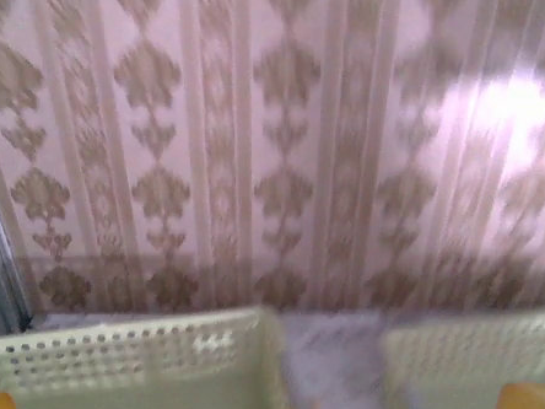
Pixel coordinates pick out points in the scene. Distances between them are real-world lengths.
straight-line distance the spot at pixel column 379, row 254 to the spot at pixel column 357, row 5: 28.9 cm
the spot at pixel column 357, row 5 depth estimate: 46.6 cm
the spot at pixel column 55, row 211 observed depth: 55.6 cm
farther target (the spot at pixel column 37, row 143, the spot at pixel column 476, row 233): The spot at pixel column 476, row 233
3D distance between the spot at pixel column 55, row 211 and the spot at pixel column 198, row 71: 24.2 cm
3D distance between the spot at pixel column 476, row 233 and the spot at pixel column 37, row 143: 52.3 cm
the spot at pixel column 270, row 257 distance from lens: 59.9 cm
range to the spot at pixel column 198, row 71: 48.8 cm
